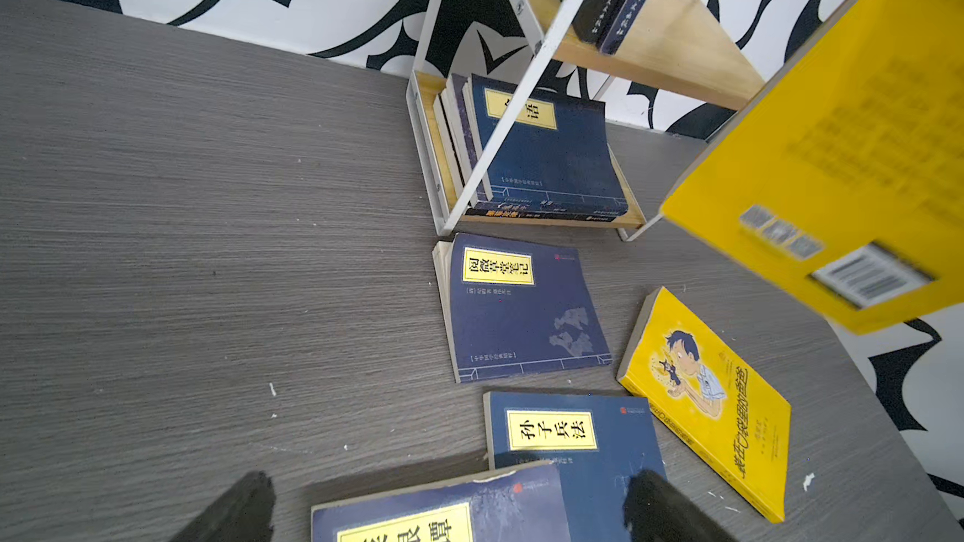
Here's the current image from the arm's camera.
For the dark blue portrait book at (517, 303), the stationary target, which direction must the yellow cartoon book at (704, 390) be moved horizontally in the image? Answer: left
Toward the yellow cartoon book at (704, 390) in the image: is the dark blue portrait book at (517, 303) moved up or down? Answer: down
Does shifting the navy book at (586, 431) leftward increase its distance from the gripper? Write 1 for yes and 0 for no. Answer: 0
To get to the dark blue portrait book at (517, 303), does the navy book at (586, 431) need to travel up or down in the frame? Answer: up
